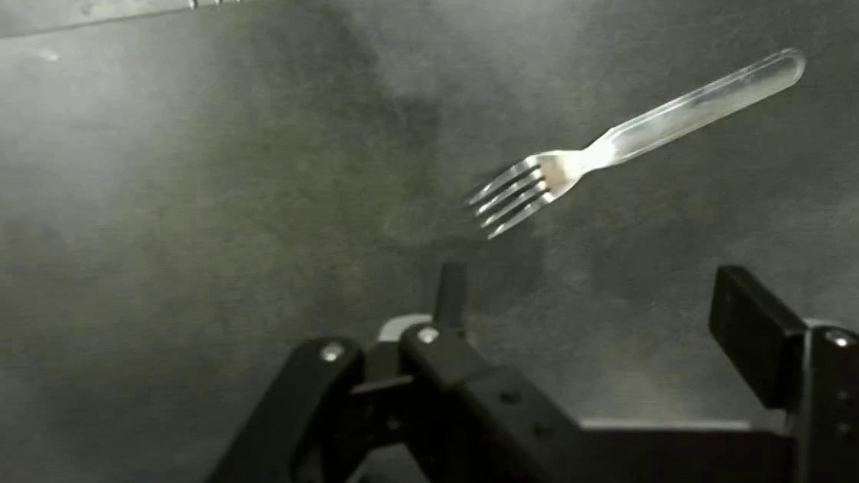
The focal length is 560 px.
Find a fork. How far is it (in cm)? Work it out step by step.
Location: (638, 137)
Edge pixels: (474, 216), (798, 50)
Size in pixels = √((798 - 474)² + (216 - 50)²) = 364 px
Real size ≈ 17.5 cm
Depth = focal length × real size / size in pixels = 560 × 17.5 / 364 = 26.9 cm
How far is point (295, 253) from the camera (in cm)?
25.9
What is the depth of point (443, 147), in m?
0.25
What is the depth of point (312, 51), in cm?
22.9
